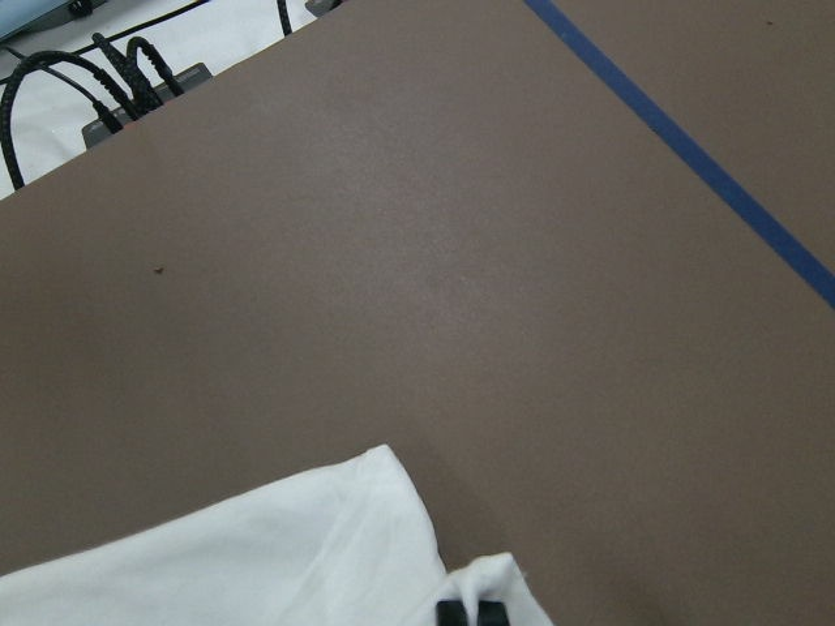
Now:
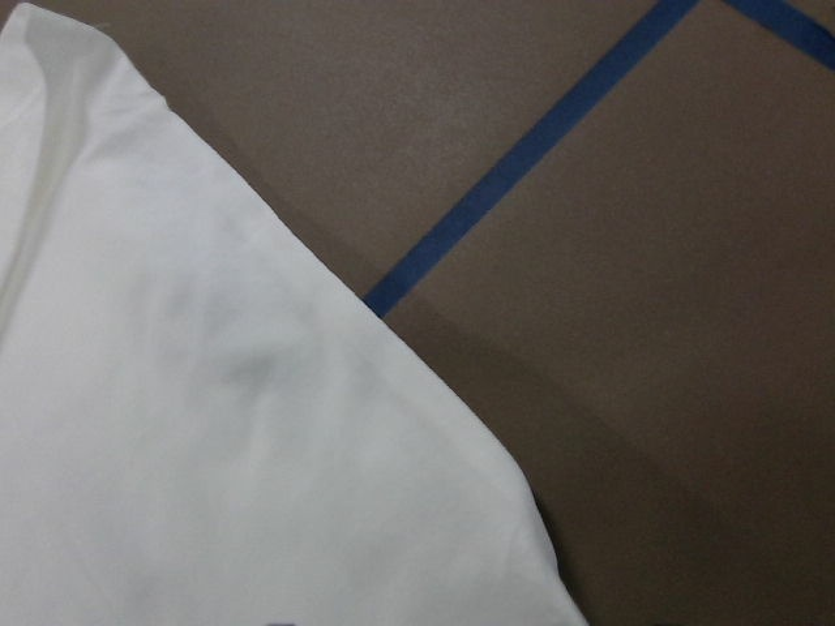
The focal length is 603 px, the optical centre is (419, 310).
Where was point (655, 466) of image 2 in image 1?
out of view
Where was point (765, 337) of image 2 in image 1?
out of view
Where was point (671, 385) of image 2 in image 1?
out of view
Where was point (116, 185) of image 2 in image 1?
out of view
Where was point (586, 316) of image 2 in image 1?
out of view
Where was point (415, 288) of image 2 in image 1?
out of view
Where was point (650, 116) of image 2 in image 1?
out of view
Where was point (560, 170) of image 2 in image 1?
out of view
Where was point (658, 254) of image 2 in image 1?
out of view
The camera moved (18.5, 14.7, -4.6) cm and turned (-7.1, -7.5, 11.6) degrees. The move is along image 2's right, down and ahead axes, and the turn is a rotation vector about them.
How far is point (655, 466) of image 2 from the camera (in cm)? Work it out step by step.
In image 1: out of view, so can't triangulate
Estimated depth ~ 16.9 cm
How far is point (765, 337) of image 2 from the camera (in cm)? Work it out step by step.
In image 1: out of view, so can't triangulate
Estimated depth ~ 16.8 cm
